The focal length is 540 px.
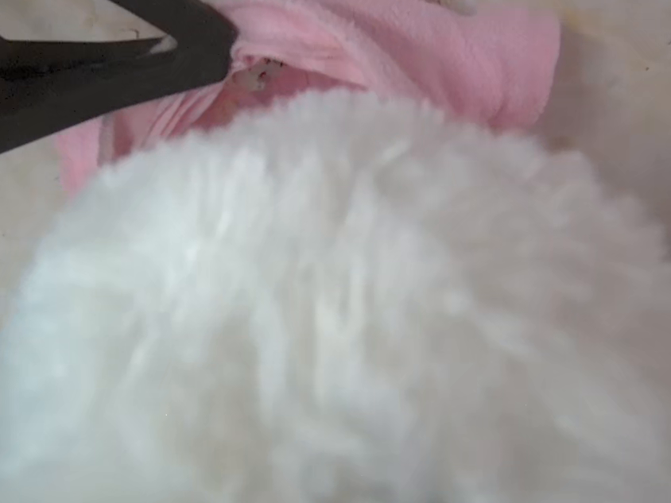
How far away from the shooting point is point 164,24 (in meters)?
0.14

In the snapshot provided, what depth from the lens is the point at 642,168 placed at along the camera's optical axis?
211 mm

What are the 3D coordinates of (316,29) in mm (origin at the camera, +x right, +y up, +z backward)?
(-6, 59, -156)

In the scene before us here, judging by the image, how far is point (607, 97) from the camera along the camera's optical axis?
22.2 cm

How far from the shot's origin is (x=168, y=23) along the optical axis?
0.447 ft

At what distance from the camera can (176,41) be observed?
14.1 centimetres

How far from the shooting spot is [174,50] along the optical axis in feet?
0.47

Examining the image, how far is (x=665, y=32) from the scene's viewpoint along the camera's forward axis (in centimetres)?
22.5

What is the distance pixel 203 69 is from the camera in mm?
149

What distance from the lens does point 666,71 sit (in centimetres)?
22.0
